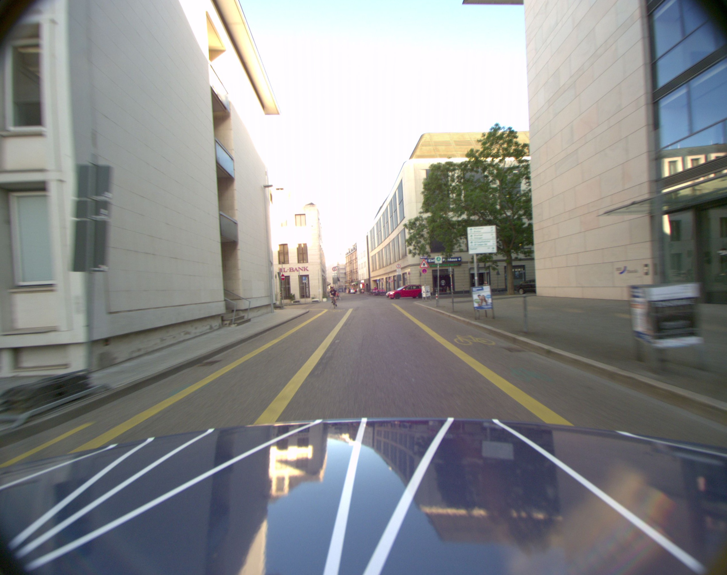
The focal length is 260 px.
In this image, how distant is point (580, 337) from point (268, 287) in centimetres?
1625

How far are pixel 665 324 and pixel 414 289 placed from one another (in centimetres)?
2454

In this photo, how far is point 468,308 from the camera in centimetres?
1397

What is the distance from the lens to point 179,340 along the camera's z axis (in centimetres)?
821

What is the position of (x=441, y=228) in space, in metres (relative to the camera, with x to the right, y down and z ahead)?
(7.13, -5.74, 23.82)

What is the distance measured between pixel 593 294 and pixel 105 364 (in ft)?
60.0

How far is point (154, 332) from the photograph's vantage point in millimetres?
7013

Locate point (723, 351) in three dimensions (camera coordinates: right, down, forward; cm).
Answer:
(656, 111, 466)

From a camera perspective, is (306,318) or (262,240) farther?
(262,240)

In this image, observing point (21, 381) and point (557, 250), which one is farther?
point (557, 250)

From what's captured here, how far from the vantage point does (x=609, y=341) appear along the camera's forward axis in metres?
5.83

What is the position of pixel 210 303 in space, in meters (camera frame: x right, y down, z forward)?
(-6.02, 0.53, 9.94)

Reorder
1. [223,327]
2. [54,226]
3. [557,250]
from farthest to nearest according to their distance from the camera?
[557,250]
[223,327]
[54,226]

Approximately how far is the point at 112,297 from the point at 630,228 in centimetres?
1766

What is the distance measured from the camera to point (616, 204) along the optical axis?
1109 centimetres

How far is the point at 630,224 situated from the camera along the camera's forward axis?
1056 centimetres

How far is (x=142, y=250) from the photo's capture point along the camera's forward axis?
22.3 ft

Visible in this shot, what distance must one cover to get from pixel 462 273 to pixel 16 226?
35.0m

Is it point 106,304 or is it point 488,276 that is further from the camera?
point 488,276

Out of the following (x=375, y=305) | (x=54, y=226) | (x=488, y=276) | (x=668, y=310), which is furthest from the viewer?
(x=488, y=276)

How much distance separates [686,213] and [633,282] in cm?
289

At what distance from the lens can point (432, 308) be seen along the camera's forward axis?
15700 millimetres

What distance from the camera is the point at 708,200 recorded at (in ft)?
27.3
